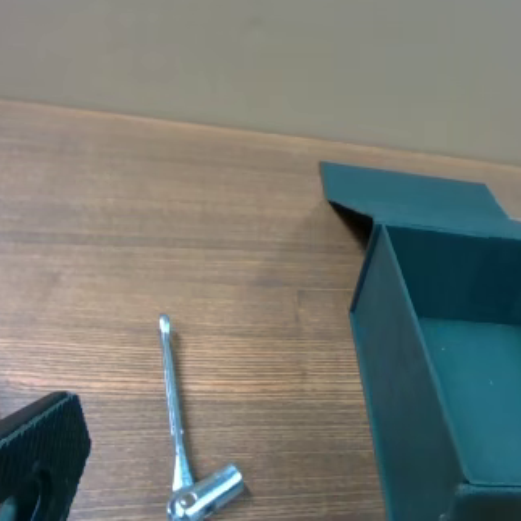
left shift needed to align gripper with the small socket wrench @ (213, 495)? Yes.
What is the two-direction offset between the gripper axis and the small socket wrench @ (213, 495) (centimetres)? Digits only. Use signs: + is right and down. -5.5, 14.2
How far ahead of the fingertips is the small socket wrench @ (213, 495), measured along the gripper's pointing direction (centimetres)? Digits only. 9.0
